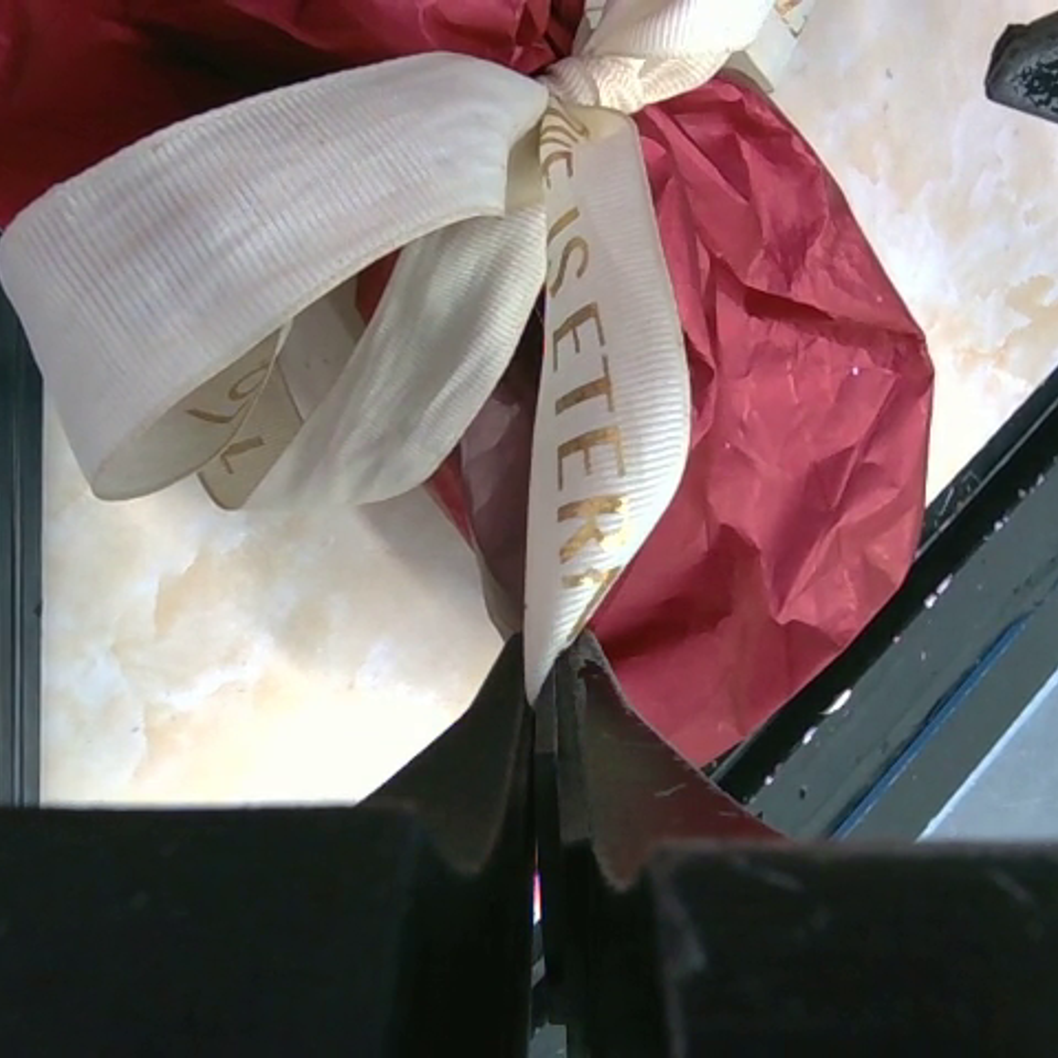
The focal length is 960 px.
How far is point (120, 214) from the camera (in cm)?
9.9
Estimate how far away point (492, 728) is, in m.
0.102
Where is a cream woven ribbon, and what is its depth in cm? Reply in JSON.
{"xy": [444, 159], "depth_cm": 11.0}
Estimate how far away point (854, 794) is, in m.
0.401
